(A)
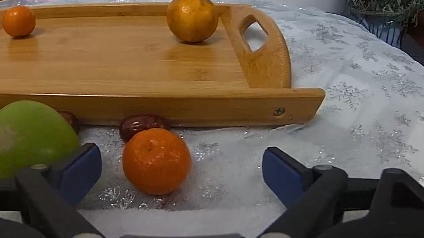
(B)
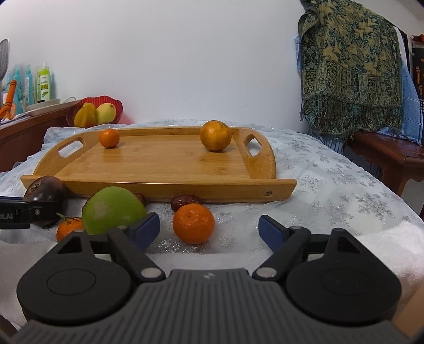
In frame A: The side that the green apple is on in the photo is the left.
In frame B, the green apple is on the left.
